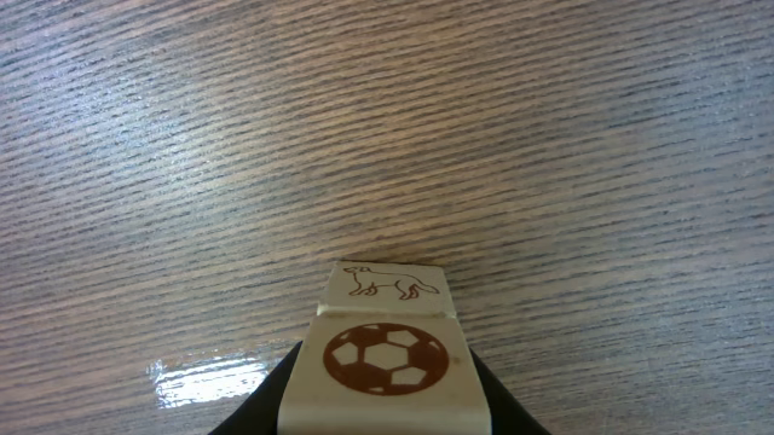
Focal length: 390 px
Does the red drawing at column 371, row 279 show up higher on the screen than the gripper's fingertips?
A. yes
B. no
A.
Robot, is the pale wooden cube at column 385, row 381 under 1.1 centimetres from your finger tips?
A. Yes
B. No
B.
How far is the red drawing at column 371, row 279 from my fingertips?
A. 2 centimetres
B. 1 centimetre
A.
